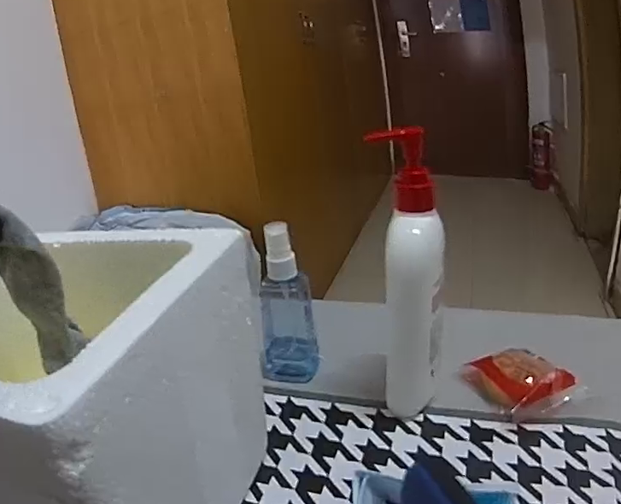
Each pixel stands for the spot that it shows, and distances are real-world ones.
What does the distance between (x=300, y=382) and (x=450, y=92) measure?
11.560 feet

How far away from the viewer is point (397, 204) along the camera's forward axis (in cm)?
33.9

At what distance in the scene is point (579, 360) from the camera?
407mm

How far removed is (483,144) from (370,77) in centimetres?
101.7

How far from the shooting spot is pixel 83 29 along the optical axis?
140.3 cm

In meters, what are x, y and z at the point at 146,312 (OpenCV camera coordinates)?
(-0.066, 0.024, 0.203)

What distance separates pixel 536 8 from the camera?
3.117 meters

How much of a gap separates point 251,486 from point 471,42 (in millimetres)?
3662

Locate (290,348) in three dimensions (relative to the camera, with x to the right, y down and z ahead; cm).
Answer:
(-1.5, 7.6, 41.3)

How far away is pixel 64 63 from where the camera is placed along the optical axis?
1.457m

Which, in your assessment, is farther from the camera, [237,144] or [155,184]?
[155,184]

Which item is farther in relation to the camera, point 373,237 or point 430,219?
point 373,237

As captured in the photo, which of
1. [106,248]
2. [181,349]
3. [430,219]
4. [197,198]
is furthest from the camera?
[197,198]

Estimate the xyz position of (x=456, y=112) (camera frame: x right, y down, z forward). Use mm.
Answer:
(1079, -1000, 3588)

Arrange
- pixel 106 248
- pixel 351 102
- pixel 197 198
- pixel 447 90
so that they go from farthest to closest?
pixel 447 90 → pixel 351 102 → pixel 197 198 → pixel 106 248

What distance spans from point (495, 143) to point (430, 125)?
492 mm

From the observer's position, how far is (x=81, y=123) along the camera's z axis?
5.061 ft

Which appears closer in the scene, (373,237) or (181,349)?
(181,349)

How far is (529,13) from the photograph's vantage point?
314.6 cm

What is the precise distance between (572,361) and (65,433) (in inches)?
15.98

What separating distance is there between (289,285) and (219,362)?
0.482ft

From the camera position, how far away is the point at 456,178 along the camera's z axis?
3755mm

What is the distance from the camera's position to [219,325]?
0.836 feet
